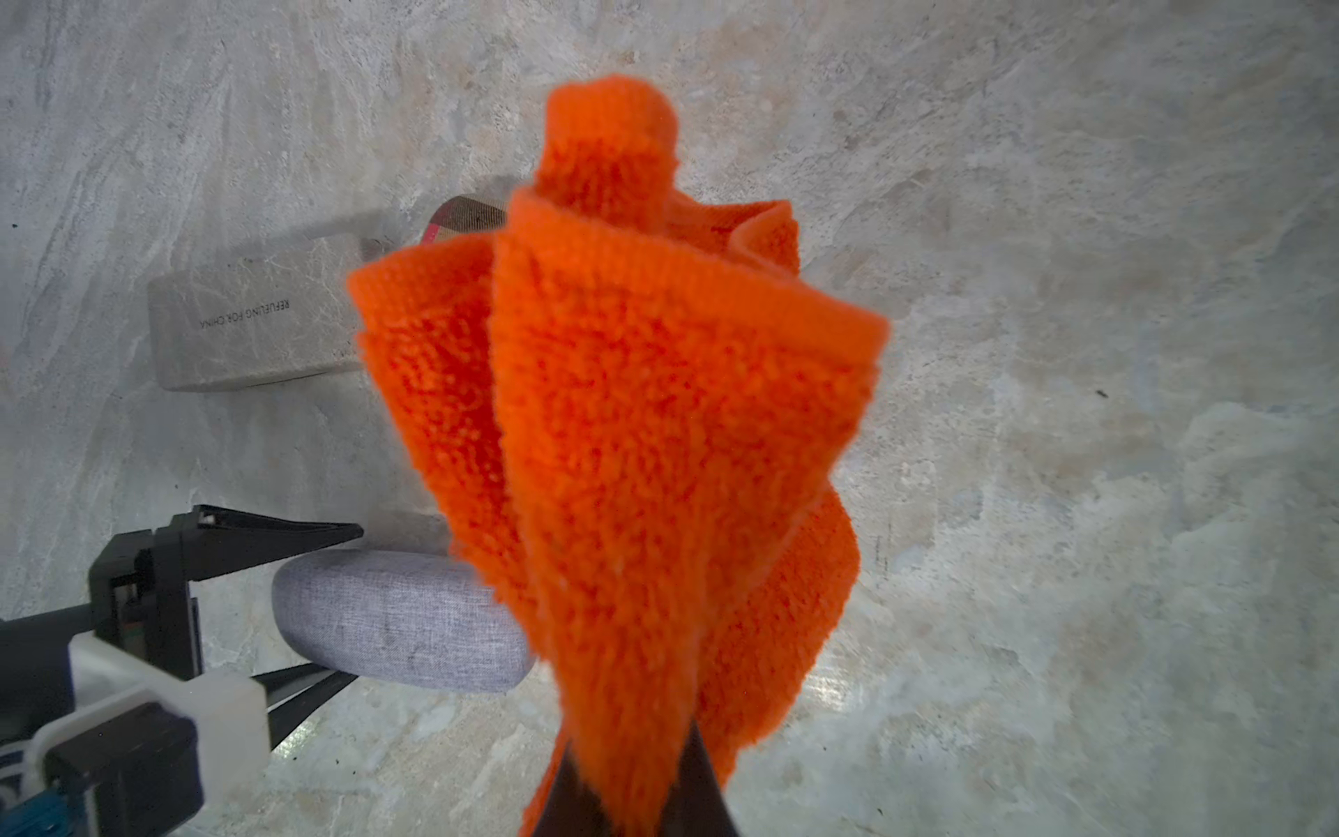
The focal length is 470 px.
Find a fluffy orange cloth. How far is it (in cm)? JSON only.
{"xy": [621, 379], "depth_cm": 6.4}
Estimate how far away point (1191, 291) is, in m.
0.198
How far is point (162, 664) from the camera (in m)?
0.206
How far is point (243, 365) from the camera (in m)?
0.275
